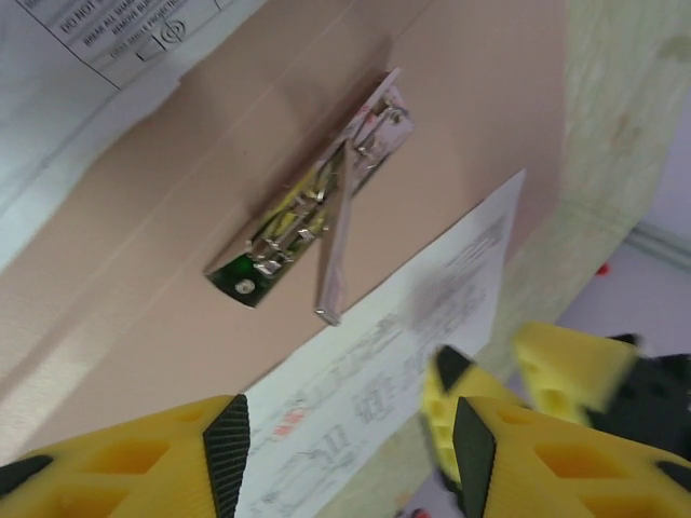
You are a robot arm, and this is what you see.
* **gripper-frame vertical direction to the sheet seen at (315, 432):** down
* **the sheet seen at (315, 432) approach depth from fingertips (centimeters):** 11.0
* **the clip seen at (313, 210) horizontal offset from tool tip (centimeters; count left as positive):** 1.5
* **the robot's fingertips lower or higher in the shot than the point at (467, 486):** higher
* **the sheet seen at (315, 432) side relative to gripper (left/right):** left
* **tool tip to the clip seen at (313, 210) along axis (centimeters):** 8.0
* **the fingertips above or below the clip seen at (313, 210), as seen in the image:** below
